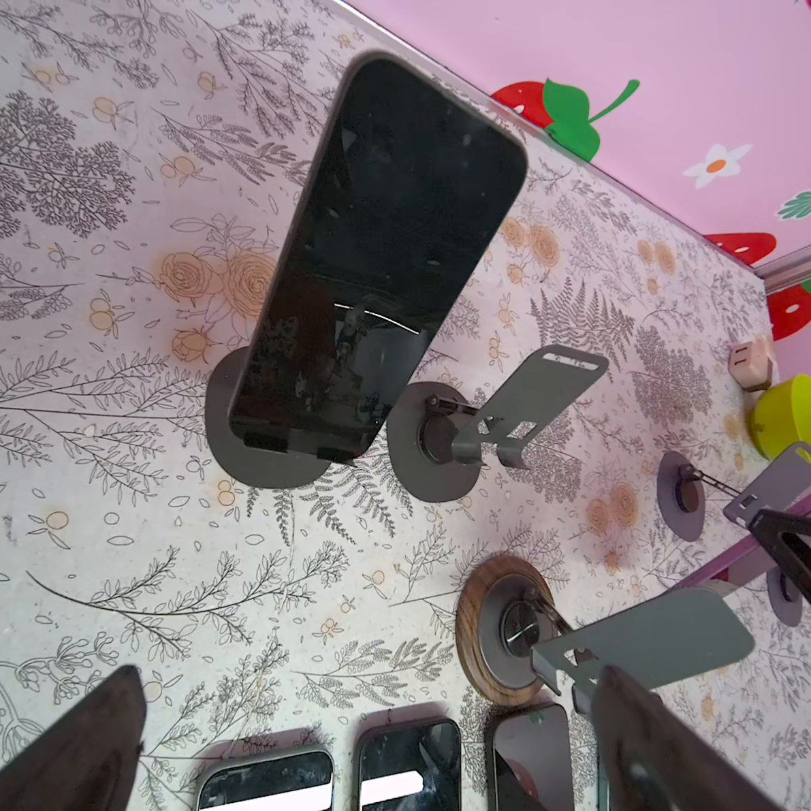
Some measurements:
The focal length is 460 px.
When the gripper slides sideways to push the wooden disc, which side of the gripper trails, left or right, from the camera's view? left
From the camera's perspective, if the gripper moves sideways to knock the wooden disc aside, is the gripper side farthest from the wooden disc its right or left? left
